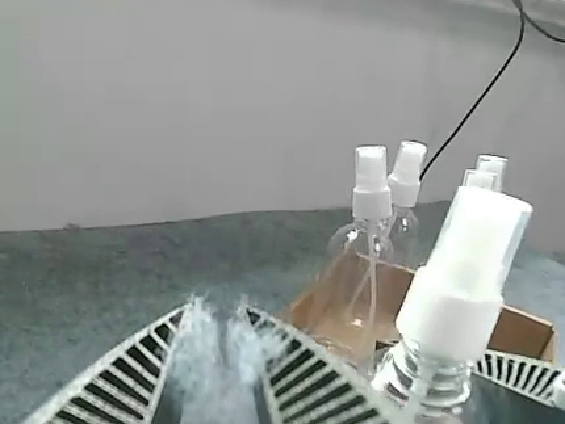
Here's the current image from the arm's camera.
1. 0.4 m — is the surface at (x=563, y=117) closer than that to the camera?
no
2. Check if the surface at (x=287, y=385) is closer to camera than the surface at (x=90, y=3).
yes
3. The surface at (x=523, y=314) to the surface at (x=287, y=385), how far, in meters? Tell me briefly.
Straight line: 0.367 m.
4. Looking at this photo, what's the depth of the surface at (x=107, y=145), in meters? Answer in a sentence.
It's roughly 0.481 m from the lens.
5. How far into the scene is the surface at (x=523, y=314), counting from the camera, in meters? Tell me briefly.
0.432 m.
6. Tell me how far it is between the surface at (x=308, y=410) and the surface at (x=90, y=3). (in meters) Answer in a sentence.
The distance is about 0.402 m.
